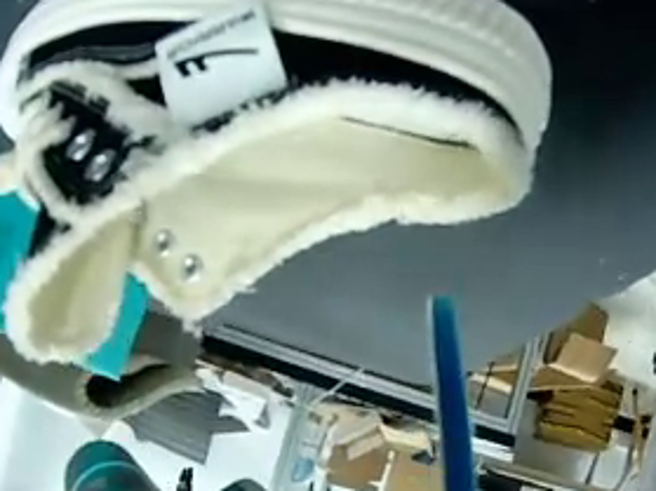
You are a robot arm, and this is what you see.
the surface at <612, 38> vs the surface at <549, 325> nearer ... the surface at <612, 38>
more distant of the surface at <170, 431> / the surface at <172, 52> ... the surface at <170, 431>
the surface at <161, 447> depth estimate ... 312cm
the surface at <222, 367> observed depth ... 144cm
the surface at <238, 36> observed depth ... 14cm
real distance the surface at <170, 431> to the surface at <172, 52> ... 331cm
